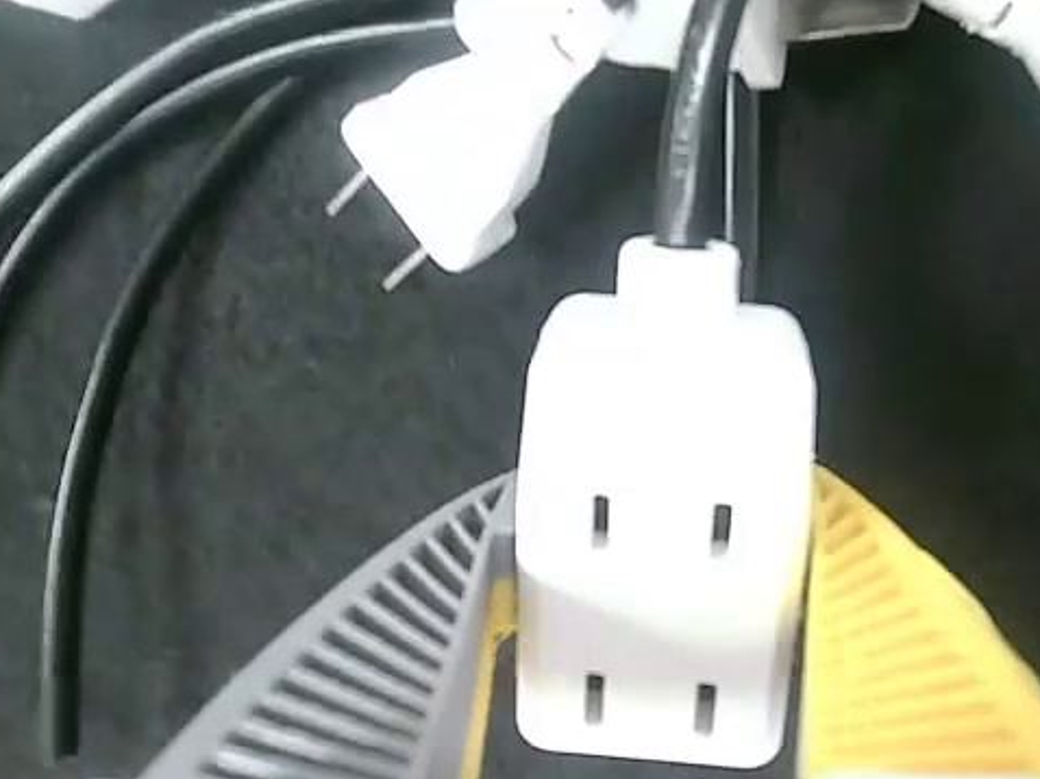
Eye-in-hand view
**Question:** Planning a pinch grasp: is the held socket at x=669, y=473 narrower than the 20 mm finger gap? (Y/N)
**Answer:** N

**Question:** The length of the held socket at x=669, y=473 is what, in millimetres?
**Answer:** 57

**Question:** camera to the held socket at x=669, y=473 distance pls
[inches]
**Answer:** 4.0

